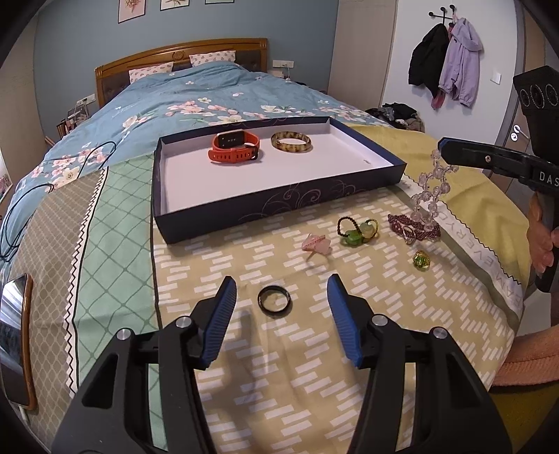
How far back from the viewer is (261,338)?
4.69 inches

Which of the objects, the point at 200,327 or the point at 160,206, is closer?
the point at 200,327

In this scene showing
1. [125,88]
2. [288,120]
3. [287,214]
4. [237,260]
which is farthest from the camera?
[125,88]

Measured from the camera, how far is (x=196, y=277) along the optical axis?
0.479ft

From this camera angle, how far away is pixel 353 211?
214 mm

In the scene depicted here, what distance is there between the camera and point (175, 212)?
148mm

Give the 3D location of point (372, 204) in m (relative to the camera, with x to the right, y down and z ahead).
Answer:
(0.102, -0.023, 0.226)

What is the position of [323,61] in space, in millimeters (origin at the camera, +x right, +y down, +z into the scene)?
(512, -1998, 2044)

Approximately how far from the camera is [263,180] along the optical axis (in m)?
0.239

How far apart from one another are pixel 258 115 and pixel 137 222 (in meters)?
0.616

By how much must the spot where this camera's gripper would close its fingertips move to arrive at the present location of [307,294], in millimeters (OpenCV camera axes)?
(18, 14, 14)

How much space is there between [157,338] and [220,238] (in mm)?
113

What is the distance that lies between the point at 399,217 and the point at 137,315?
0.259 meters

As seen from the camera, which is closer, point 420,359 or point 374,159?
point 420,359

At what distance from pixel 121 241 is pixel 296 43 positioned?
8.671 feet

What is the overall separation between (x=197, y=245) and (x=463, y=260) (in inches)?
10.64

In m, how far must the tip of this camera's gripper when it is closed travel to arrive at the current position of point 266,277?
0.024

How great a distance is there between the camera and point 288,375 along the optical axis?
0.103 metres

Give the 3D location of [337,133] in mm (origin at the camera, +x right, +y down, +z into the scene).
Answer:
(100, -165, 355)

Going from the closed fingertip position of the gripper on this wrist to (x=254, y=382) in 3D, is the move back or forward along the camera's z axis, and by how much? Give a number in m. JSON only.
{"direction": "back", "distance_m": 0.032}

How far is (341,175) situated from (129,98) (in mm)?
1612

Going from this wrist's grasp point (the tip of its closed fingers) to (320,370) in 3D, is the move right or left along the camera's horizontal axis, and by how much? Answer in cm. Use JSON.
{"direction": "right", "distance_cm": 2.3}

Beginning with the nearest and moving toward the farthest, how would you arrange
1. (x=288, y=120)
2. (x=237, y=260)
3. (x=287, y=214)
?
(x=237, y=260)
(x=287, y=214)
(x=288, y=120)

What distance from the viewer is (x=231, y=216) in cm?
17.6

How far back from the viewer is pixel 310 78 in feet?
7.101

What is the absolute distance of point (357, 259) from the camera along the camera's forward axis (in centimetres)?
17.0
